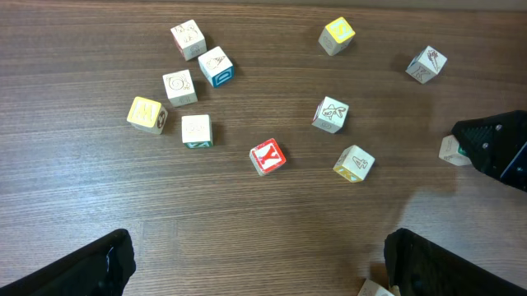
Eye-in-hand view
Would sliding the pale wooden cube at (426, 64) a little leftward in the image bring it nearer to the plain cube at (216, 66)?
yes
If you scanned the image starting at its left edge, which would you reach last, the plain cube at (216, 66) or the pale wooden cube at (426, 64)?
the pale wooden cube
